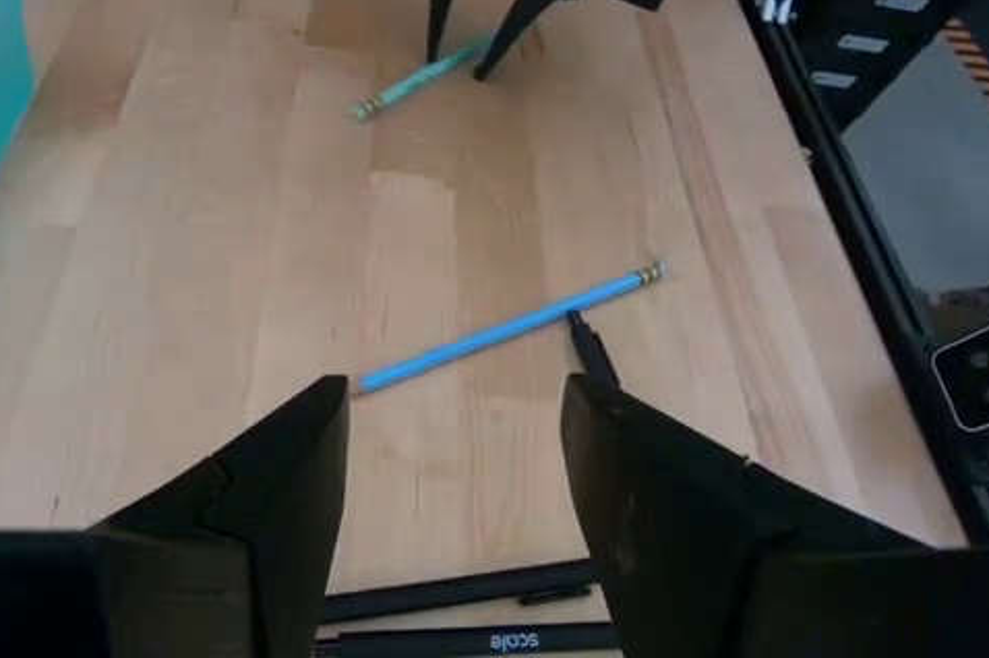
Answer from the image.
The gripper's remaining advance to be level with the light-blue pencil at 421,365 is 18.2 centimetres.
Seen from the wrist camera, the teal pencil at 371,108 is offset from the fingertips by 2.7 centimetres to the left.
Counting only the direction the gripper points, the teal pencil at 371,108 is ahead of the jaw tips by 31.8 centimetres.
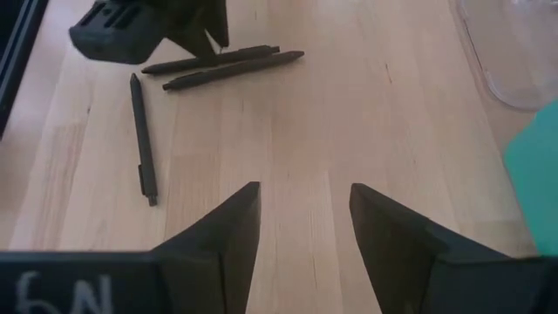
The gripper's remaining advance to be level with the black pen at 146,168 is 13.8 centimetres.
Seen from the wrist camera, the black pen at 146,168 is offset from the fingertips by 13.1 centimetres to the left.
